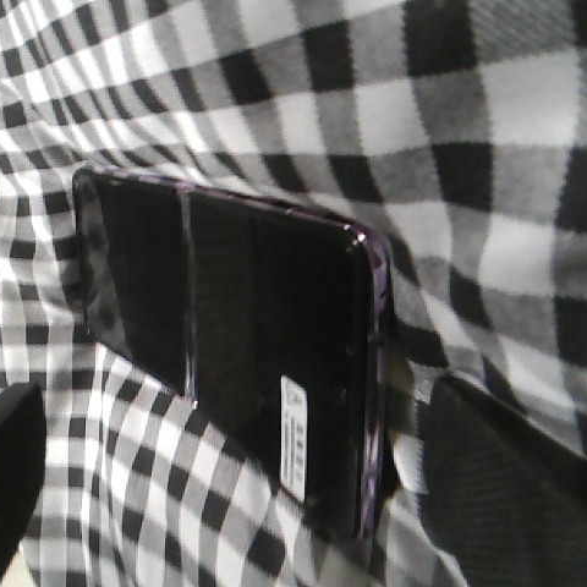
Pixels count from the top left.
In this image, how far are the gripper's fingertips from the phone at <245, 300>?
0.043 meters
